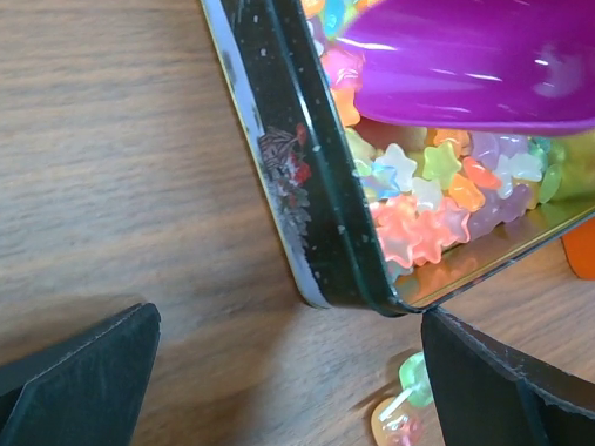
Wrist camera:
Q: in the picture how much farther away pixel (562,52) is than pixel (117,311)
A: 2.5 cm.
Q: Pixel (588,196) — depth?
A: 22.5 cm.
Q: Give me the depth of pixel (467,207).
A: 21.1 cm.
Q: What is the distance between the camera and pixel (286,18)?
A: 12.9 cm.
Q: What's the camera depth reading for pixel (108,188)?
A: 15.1 cm.
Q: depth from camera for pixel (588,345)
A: 26.7 cm.
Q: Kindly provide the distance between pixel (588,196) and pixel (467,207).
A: 6.9 cm.
